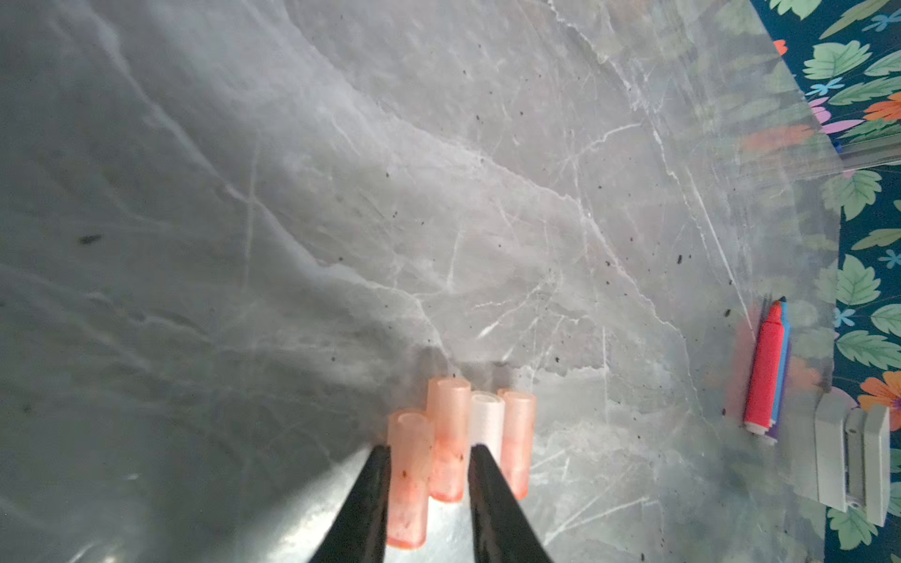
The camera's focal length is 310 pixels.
To place the pale orange-red cap near (448, 399) at the red pen near (765, 376), the robot would have to move it horizontally to the right in the image.
Compared with the pale orange-red cap near (448, 399), the red pen near (765, 376) is, in distance from the camera, farther.
compared to the red pen near (765, 376), the pink cap near (521, 401) is more to the left in this shot.
the depth move for the red pen near (765, 376) to reach the pink cap near (521, 401), relative to the camera, is closer
